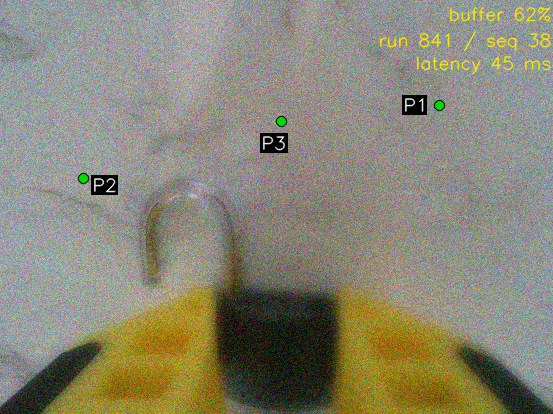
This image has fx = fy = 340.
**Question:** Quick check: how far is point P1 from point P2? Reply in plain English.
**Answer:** Looks like 9.3 centimetres.

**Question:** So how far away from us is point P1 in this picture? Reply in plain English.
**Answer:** Around 8.2 centimetres.

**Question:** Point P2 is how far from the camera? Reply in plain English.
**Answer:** The depth is 8.9 centimetres.

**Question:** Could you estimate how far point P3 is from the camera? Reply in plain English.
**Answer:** Close to 8.4 centimetres.

